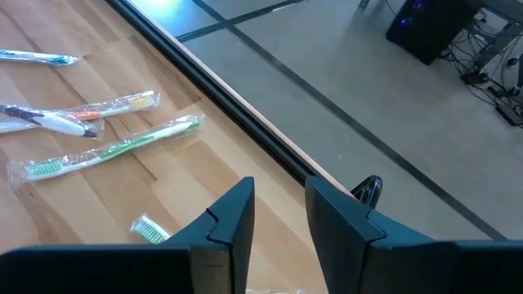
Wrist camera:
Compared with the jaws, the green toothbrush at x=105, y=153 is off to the left.
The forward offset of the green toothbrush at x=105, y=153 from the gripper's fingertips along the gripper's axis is eighteen centimetres.
